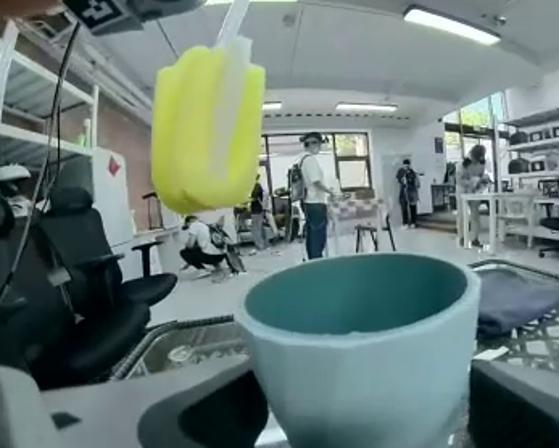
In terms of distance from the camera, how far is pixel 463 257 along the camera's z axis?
7.544 ft

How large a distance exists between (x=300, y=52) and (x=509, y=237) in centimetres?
416.3

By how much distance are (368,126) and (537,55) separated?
3928 mm

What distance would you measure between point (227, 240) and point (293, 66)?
2.703m

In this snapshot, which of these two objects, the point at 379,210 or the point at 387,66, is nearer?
the point at 379,210

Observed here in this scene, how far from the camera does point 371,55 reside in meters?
2.938

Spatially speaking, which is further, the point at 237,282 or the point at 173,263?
the point at 173,263

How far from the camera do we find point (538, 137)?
1882 mm

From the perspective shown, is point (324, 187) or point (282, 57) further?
point (282, 57)

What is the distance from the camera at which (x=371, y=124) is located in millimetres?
5479

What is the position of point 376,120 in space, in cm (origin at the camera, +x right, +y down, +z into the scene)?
(221.3, -262.0, 543.3)

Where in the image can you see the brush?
(208,136)

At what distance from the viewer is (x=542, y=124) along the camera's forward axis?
2.070 metres

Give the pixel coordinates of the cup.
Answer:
[358, 368]

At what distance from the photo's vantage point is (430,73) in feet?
10.123

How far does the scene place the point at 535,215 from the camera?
1966mm

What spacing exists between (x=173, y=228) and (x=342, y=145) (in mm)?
4122

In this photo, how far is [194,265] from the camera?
360.9 cm

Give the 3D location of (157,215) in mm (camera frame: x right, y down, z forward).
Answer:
(-1980, -156, 4039)
